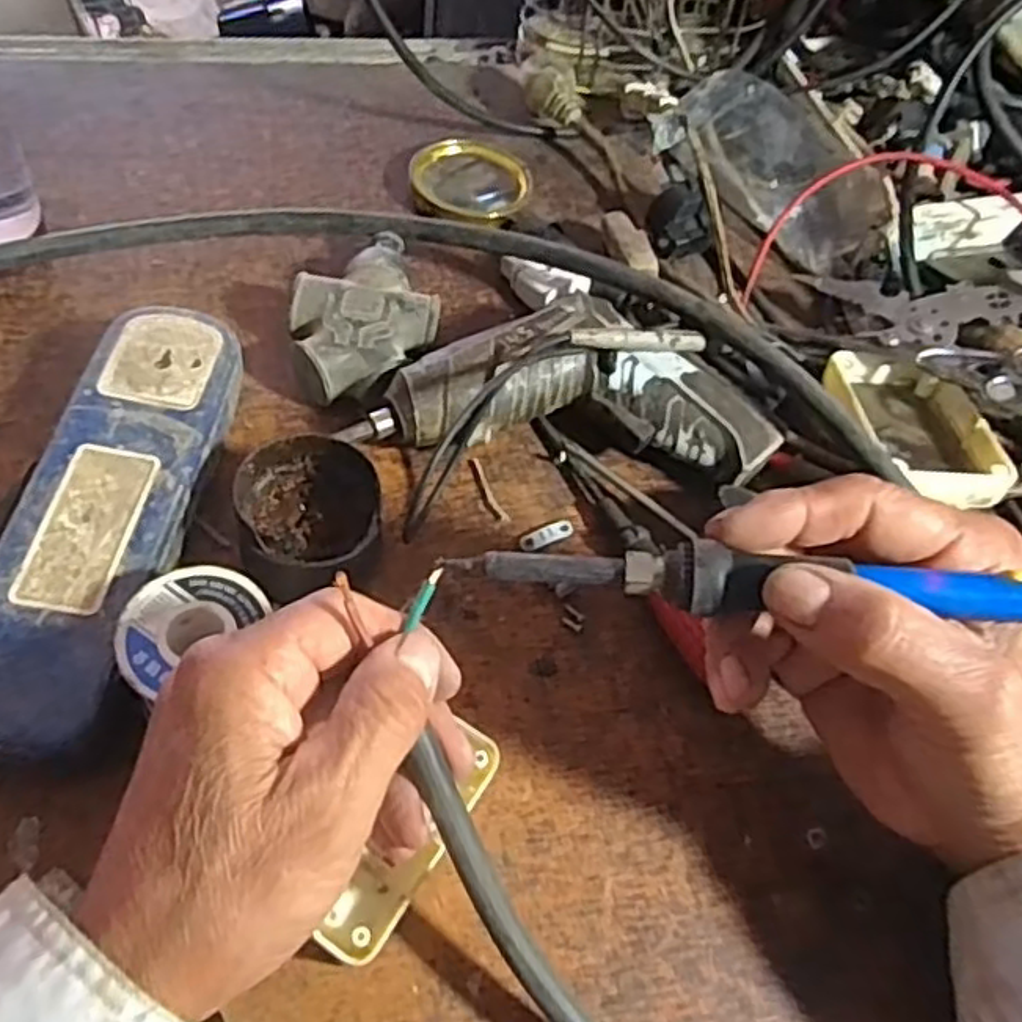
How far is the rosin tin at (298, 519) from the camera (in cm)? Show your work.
Opposite edges: (294, 436), (294, 602)
True span ≈ 6.8 cm
Span in pixels = 602 - 436 = 166 px
Focal length ≈ 890 px
Distance from the camera = focal length · true span / span in pixels = 890 · 6.8 / 166 = 36.5 cm
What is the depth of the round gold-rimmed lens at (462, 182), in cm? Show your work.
Opposite edges: (407, 170), (531, 191)
True span ≈ 7.0 cm
Span in pixels = √((531 - 407)² + (191 - 170)²) = 126 px
Distance from the camera = focal length · true span / span in pixels = 890 · 7.0 / 126 = 49.4 cm
